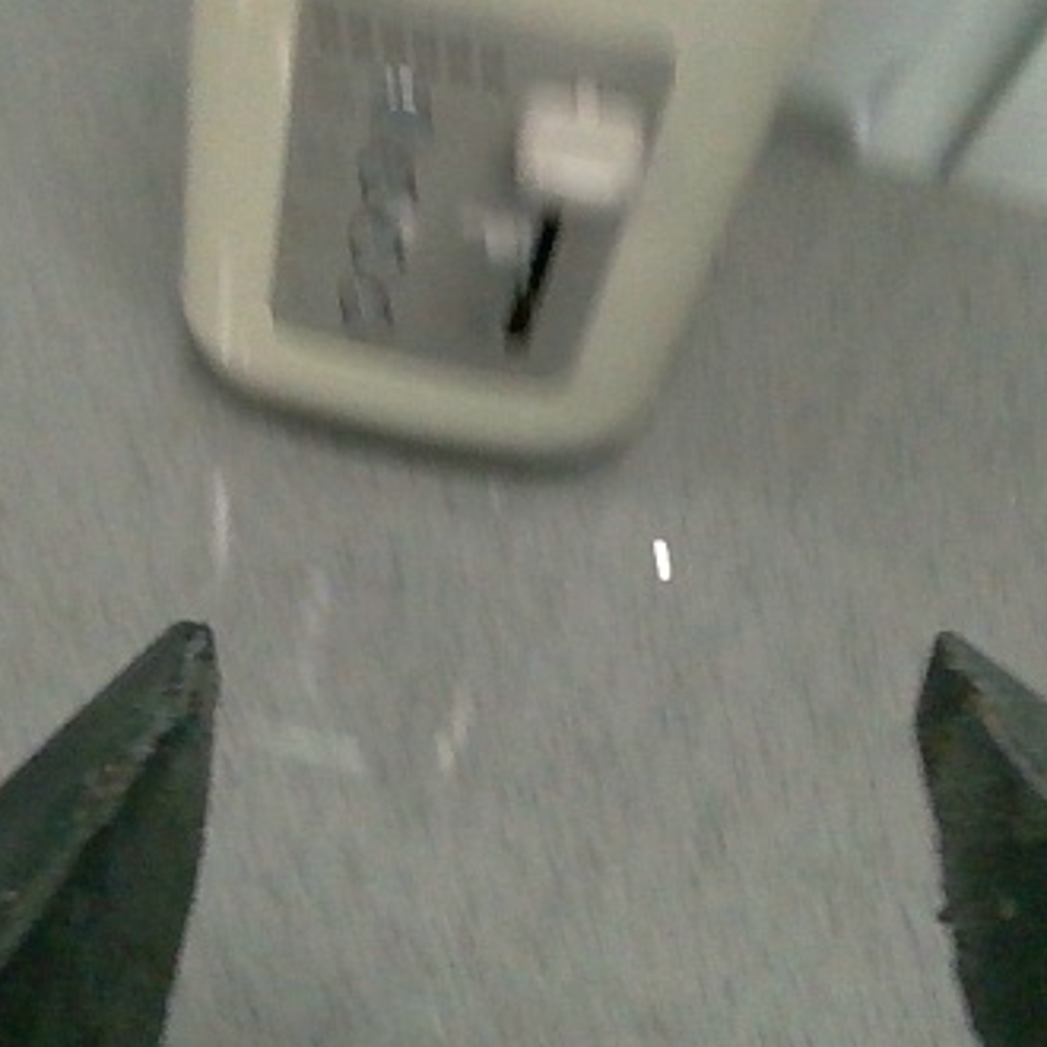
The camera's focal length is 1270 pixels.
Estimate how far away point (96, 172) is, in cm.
46.7
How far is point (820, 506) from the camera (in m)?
0.42
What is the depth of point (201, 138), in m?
0.33
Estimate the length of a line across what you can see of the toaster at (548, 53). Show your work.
True size ≈ 14.4 cm
Endpoints: (191, 40), (790, 63)
Size in the image = √((790 - 191)² + (63 - 40)²) = 599 px
